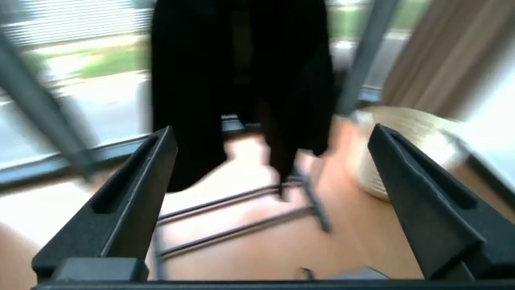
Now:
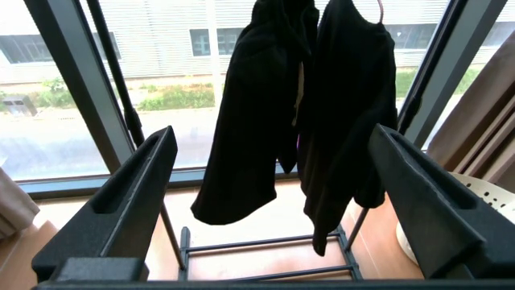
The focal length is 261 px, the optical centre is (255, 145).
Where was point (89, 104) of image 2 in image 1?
[6, 79]
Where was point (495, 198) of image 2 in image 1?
[434, 129]
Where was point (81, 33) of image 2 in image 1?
out of view
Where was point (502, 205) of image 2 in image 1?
[439, 135]
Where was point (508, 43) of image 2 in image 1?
out of view
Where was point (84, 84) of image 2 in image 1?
out of view
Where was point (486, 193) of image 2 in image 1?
[427, 126]
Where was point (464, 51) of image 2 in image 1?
out of view
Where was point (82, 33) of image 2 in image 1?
out of view
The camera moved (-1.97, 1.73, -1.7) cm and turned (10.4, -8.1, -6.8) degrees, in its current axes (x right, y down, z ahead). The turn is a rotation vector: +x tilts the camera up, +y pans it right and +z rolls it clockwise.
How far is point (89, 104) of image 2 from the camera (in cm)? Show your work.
In image 1: (6, 79)
Lens distortion: small
With the camera's turn undone = (6, 79) rotated by (-10.4, 8.1, 6.8) degrees = (81, 109)
Parallax in x = 81 - 89 = -8 px, too small to triangulate
Estimated depth: about 85.0 cm
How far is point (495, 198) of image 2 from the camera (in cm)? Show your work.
In image 1: (434, 129)
Lens distortion: small
With the camera's turn undone = (434, 129) rotated by (-10.4, 8.1, 6.8) degrees = (495, 204)
Parallax in y = 204 - 198 = 6 px, too small to triangulate
Estimated depth: about 104.7 cm
